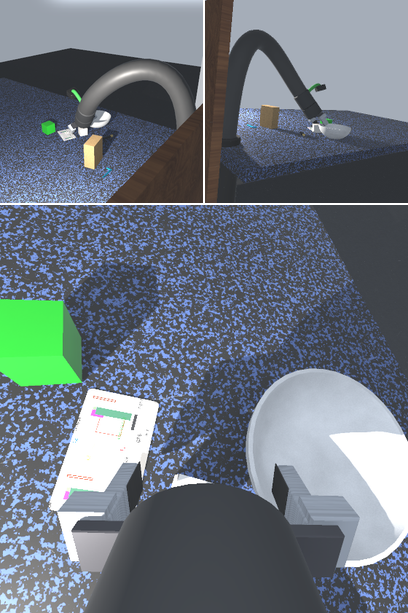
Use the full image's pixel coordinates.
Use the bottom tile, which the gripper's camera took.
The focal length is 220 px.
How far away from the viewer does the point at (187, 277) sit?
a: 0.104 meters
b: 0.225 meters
b
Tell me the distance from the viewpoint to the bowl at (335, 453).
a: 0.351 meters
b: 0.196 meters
b
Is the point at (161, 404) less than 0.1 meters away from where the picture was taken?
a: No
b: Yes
a
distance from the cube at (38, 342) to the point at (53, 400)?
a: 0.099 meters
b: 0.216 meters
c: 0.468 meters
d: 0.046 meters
d
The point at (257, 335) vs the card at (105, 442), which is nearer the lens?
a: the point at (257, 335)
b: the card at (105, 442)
b
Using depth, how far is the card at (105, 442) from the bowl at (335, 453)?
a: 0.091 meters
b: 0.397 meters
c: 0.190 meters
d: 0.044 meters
c
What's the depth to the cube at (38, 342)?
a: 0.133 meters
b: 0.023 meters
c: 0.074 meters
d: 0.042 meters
a
